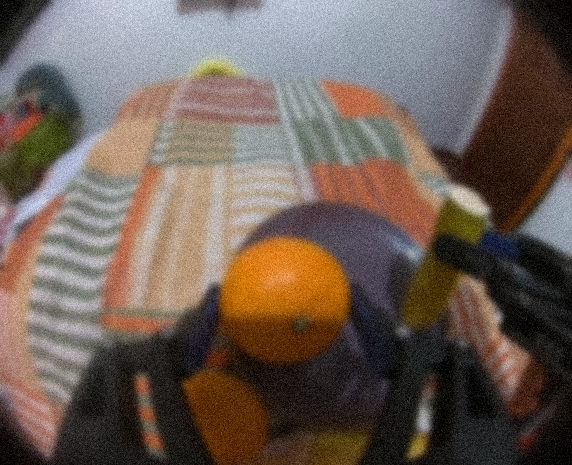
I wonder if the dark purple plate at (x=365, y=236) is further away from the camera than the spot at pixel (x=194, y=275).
Yes.
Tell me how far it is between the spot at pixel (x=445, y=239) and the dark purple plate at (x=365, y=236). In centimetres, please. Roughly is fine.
roughly 10 cm
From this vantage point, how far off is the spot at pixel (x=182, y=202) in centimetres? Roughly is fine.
Estimated at 22 cm.
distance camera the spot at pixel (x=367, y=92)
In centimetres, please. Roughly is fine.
The depth is 40 cm.
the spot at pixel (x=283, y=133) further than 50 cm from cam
No.
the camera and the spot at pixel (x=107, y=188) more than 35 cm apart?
No.
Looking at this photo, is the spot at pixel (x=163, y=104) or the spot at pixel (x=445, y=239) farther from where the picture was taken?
The spot at pixel (x=163, y=104) is the more distant one.
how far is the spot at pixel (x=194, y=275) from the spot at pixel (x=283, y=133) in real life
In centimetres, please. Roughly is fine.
I'd say 26 cm.
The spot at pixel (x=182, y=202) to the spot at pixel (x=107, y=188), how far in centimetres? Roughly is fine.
About 12 cm apart.
